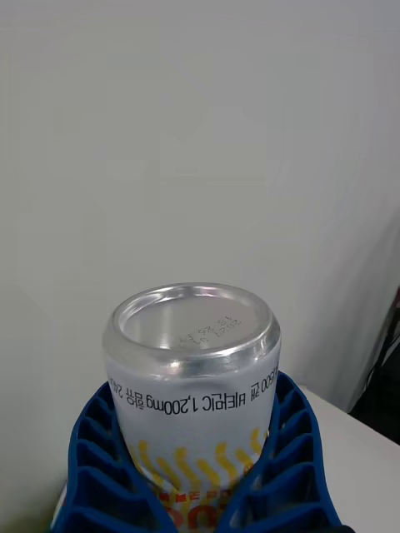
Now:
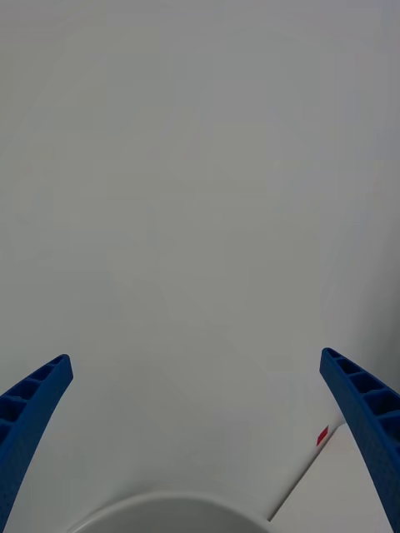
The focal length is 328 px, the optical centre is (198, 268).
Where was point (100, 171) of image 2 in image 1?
[149, 250]
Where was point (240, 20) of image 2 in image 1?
[241, 142]
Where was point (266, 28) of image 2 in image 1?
[259, 141]
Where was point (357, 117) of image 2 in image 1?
[325, 176]
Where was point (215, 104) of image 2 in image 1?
[219, 197]
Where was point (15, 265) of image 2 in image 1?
[103, 304]
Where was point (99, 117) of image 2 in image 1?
[152, 222]
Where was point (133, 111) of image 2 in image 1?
[170, 214]
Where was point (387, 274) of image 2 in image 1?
[339, 280]
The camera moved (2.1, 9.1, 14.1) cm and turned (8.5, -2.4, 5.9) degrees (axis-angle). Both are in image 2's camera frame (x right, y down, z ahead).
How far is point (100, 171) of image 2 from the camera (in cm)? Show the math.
Same point in image 1: (149, 250)
Lens distortion: small
Without the rotation = (149, 250) rotated by (-8.5, 2.4, -5.9) degrees = (164, 303)
Shift in y = 303 - 171 = 132 px
Pixels from centre = 303 - 268 = 35 px
Depth = (focal length * move down - pixels from centre * move ahead) / shift = (328 * 9.1 - 35 * 14.1) / 132 = (2984.8 - 493.5) / 132 = 2491.3 / 132 = 18.9 cm
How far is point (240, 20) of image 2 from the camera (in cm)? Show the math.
Same point in image 1: (241, 142)
Lens distortion: small
Without the rotation = (241, 142) rotated by (-8.5, 2.4, -5.9) degrees = (243, 190)
Shift in y = 190 - 20 = 170 px
Pixels from centre = 190 - 268 = -78 px
Depth = (focal length * move down - pixels from centre * move ahead) / shift = (328 * 9.1 - (-78) * 14.1) / 170 = (2984.8 - (-1099.8)) / 170 = 4084.6 / 170 = 24.0 cm
